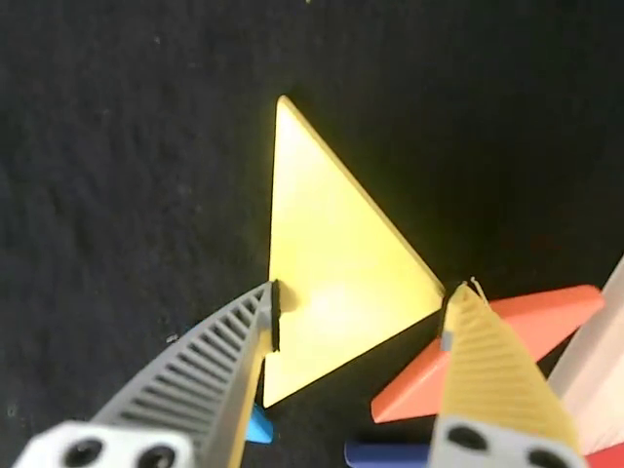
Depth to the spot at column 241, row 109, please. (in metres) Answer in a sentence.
The z-distance from the camera to the spot at column 241, row 109 is 0.099 m.
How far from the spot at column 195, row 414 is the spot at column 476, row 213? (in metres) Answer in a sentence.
The distance of the spot at column 476, row 213 from the spot at column 195, row 414 is about 0.082 m.
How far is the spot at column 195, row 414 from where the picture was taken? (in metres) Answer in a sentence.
The camera is separated from the spot at column 195, row 414 by 0.082 m.
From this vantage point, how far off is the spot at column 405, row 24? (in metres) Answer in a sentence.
The picture puts the spot at column 405, row 24 at a depth of 0.092 m.
